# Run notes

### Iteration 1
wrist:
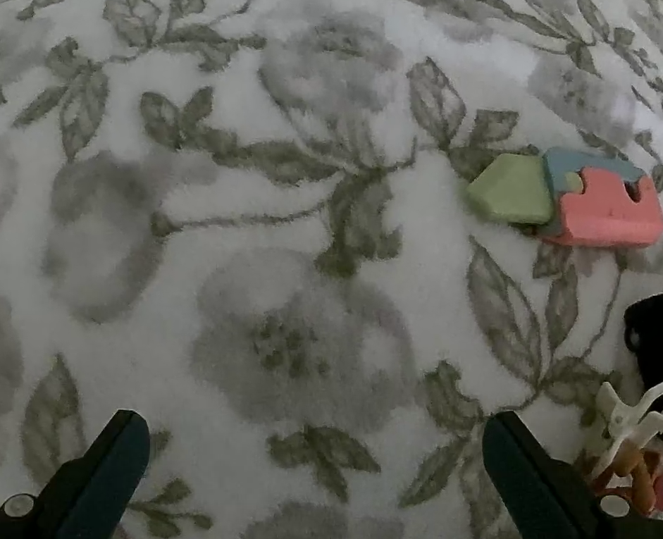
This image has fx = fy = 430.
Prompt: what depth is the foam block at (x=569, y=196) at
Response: I'd say 5.9 inches.

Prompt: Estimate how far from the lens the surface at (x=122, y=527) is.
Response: I'd say 4.4 inches.

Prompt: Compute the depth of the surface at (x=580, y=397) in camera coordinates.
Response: The camera is 5.9 inches from the surface at (x=580, y=397).

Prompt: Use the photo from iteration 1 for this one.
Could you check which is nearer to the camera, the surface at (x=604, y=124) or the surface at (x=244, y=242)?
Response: The nearer one is the surface at (x=244, y=242).


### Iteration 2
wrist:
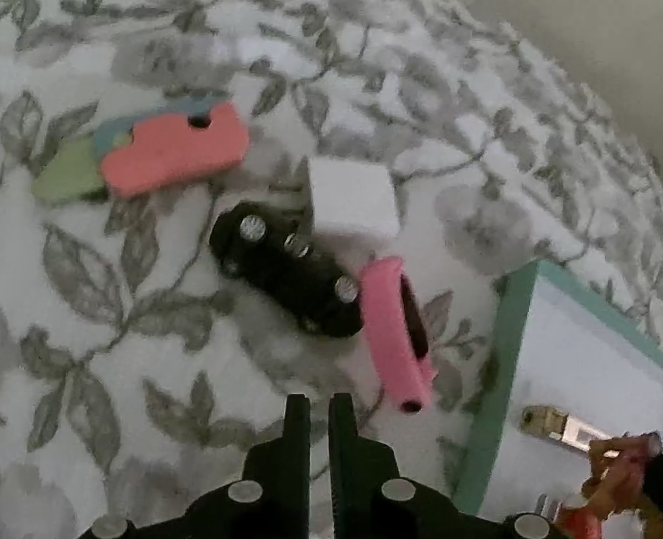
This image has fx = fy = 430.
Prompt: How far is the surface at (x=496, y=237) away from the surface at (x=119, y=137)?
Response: Straight line: 8.6 inches.

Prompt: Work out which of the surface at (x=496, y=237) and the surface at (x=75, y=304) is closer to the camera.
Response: The surface at (x=75, y=304) is the nearer one.

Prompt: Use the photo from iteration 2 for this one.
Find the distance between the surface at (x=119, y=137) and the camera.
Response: Somewhere near 6.8 inches.


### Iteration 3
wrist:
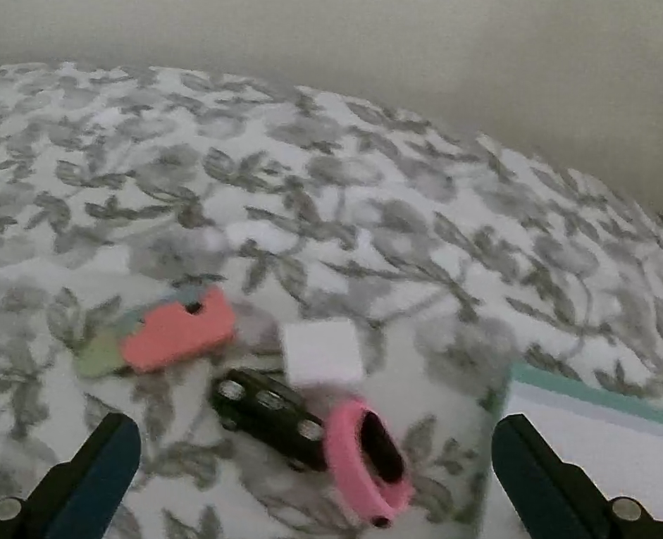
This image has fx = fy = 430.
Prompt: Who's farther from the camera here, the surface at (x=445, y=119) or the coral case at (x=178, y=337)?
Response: The surface at (x=445, y=119) is further.

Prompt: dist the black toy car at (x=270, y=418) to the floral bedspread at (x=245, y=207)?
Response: 7.3 inches


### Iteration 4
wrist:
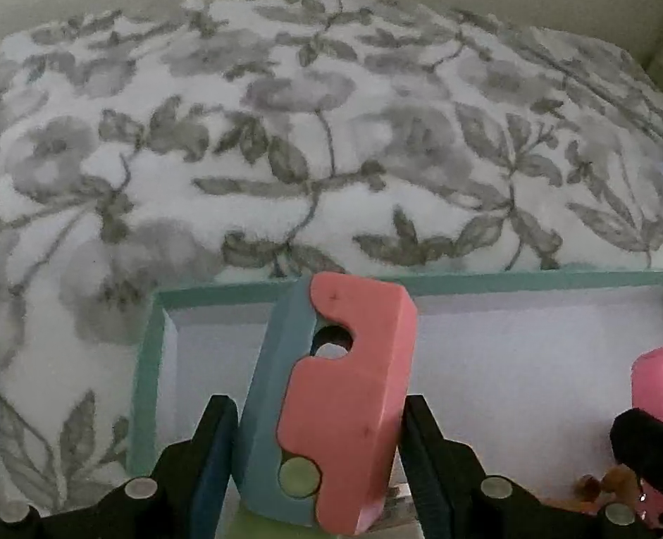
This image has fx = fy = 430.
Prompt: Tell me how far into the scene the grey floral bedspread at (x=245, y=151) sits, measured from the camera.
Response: The camera is 8.7 inches from the grey floral bedspread at (x=245, y=151).

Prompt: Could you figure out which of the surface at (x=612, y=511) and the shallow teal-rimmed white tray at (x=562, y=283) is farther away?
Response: It's the shallow teal-rimmed white tray at (x=562, y=283).

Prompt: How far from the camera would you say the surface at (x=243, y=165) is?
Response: Roughly 8.5 inches.

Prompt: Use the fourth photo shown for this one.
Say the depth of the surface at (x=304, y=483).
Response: I'd estimate 3.7 inches.

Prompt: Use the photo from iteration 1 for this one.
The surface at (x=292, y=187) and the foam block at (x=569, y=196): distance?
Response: roughly 4.2 inches

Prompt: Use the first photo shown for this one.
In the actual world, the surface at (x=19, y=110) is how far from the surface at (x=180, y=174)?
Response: Around 3.4 inches.

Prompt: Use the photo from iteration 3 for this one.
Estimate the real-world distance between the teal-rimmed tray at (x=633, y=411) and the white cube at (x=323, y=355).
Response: Estimated: 8.4 inches.

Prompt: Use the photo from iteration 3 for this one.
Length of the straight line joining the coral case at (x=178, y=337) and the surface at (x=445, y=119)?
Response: About 16.0 inches, straight-line.

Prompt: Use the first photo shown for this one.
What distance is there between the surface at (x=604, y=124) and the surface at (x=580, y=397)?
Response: roughly 5.5 inches

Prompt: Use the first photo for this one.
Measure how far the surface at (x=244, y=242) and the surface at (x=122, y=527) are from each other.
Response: About 4.2 inches, straight-line.

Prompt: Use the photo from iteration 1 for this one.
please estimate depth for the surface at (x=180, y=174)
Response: Close to 5.7 inches.

